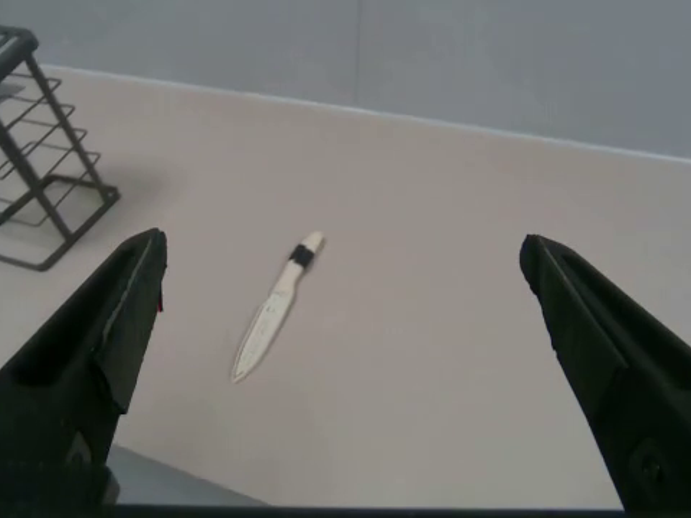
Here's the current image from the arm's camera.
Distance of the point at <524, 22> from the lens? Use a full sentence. The photo places the point at <524, 22> at a depth of 0.590 metres.
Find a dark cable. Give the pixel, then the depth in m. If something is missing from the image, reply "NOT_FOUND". NOT_FOUND
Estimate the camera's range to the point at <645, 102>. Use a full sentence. The photo places the point at <645, 102> at a depth of 0.611 metres.
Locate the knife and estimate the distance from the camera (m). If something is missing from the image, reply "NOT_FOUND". <278, 305>, 0.483 metres
